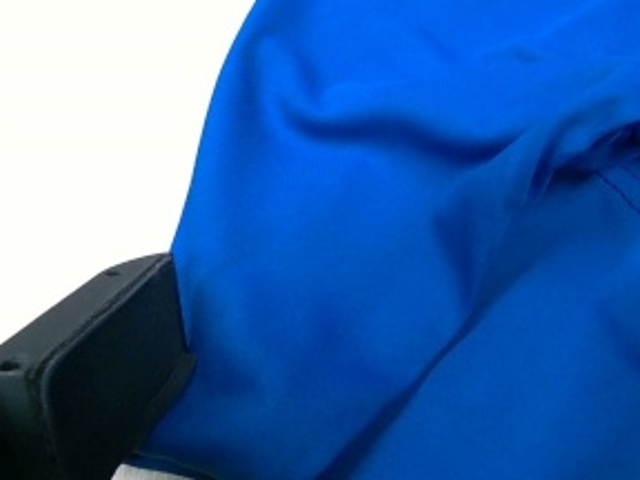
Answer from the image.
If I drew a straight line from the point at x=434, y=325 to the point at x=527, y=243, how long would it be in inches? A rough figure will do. 1 inch
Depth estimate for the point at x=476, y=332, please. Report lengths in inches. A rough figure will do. 3 inches
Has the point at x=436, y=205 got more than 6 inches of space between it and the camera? Nope
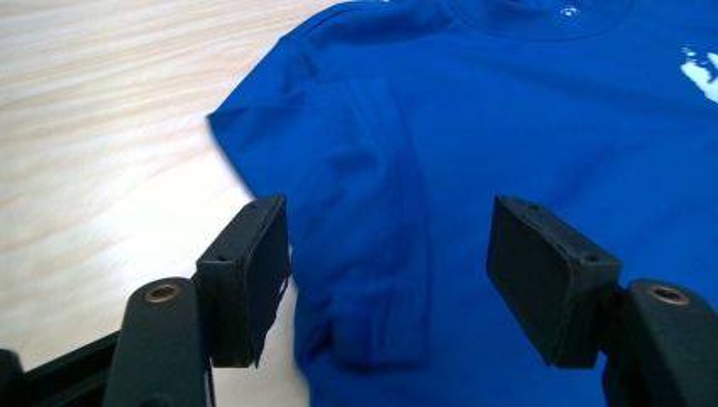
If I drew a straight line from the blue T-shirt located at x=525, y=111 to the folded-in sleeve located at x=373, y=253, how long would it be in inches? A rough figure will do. 4 inches
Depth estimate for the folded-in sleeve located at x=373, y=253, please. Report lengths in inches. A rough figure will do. 6 inches
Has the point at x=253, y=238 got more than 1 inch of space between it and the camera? Yep
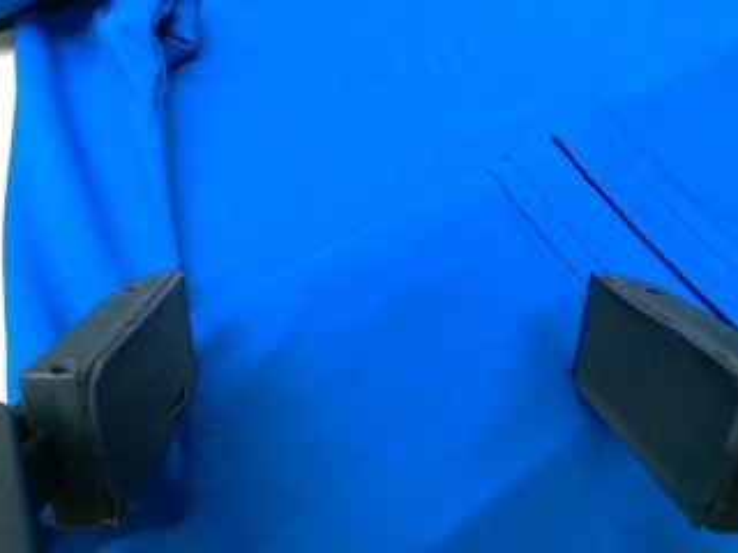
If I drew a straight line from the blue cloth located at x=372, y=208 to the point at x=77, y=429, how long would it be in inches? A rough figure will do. 4 inches
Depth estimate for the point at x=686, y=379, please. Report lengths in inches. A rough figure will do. 3 inches
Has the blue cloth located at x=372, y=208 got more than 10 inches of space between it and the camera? Nope
